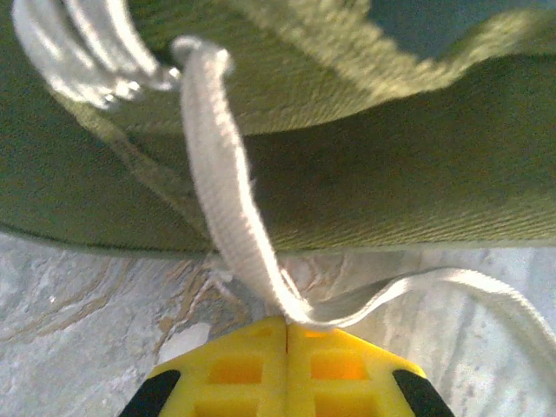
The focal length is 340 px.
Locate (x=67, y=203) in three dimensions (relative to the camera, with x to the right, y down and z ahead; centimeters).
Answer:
(-5.0, -0.1, 7.9)

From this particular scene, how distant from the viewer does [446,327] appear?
9.3 cm

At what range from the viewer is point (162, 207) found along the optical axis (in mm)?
73

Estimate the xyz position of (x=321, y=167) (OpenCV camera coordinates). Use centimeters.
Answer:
(0.7, -0.8, 6.2)

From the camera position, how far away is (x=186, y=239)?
0.07 metres

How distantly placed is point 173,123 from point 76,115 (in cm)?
2.3

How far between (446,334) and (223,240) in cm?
7.4

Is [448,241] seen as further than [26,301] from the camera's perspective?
No

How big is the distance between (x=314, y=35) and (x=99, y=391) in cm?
12.9

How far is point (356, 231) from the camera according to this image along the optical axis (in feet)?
0.20

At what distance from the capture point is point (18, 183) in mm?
81

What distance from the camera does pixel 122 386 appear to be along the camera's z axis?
11.2 centimetres

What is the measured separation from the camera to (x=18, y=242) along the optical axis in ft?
0.40

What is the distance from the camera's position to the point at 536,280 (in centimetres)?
8.9

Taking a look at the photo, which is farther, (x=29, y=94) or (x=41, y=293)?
(x=41, y=293)

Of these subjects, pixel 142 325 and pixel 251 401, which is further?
pixel 142 325

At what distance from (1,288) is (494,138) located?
0.16 metres

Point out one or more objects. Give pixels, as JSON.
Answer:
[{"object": "flat whitish woven lace", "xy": [221, 174]}]
